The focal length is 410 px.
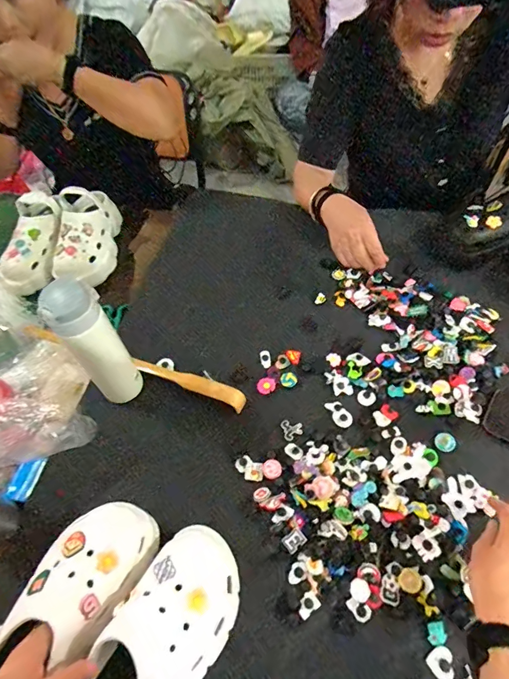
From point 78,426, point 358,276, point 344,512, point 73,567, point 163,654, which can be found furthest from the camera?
point 358,276

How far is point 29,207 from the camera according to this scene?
90.0cm

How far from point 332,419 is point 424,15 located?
0.684 metres

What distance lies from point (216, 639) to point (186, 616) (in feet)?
0.137

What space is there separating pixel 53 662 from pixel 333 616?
293mm

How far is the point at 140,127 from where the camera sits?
98.9 cm

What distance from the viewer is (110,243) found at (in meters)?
0.925

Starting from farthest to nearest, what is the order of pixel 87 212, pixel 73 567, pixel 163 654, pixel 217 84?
pixel 217 84 → pixel 87 212 → pixel 73 567 → pixel 163 654

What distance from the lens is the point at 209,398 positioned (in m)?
0.630

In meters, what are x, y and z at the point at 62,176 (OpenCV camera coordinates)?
(-0.596, -0.504, 1.265)

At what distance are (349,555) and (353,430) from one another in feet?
0.544

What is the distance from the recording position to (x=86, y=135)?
998 mm

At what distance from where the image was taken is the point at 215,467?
1.932 ft

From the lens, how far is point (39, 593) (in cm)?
41.7

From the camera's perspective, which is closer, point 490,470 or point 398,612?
point 398,612

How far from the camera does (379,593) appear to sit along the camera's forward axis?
47.4 cm

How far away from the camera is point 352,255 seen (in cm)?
66.6

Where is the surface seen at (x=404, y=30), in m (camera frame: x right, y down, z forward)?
(0.259, -0.532, 0.704)

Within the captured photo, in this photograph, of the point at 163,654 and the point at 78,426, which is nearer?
the point at 163,654

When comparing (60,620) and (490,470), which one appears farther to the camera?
(490,470)

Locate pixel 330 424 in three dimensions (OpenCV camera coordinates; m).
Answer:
(0.111, 0.126, 0.602)

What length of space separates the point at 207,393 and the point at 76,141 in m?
0.787

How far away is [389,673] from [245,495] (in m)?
0.244
